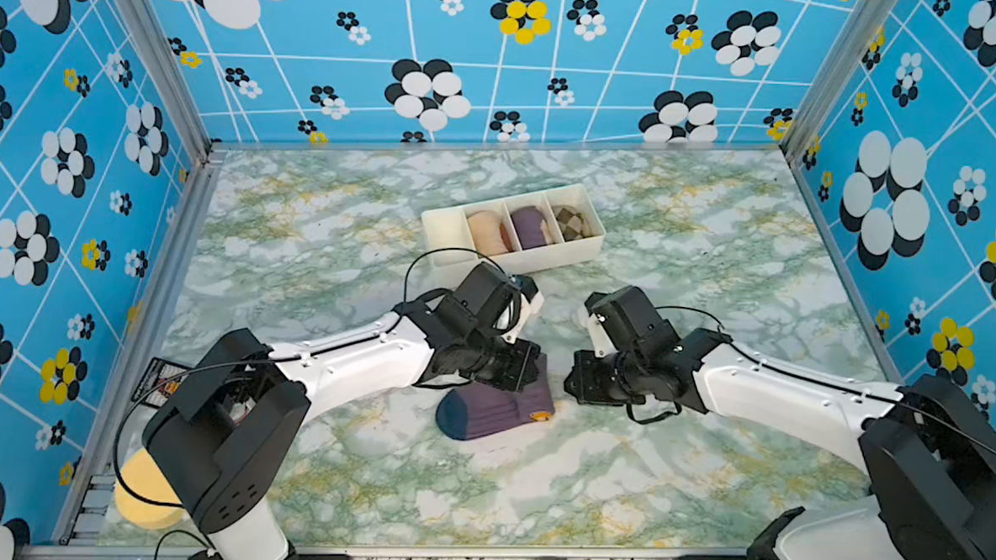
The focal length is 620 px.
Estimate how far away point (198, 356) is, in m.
0.951
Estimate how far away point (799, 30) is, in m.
1.060
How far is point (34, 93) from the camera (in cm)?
79.5
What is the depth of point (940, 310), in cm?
89.5
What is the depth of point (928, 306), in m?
0.914
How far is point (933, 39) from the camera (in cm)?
90.1
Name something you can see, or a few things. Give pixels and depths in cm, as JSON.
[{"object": "purple rolled sock", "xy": [527, 220], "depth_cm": 105.0}, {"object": "brown patterned rolled sock", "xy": [569, 219], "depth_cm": 104.8}]
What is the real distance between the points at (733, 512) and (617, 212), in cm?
50.4
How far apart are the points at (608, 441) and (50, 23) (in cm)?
94.8
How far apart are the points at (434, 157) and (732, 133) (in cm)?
60.2
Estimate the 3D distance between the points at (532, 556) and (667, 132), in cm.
81.7
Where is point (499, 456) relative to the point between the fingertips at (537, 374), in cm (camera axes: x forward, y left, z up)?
-0.4, 5.3, -11.1
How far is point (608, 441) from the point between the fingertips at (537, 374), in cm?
14.0
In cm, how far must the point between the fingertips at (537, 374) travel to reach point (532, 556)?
22.5
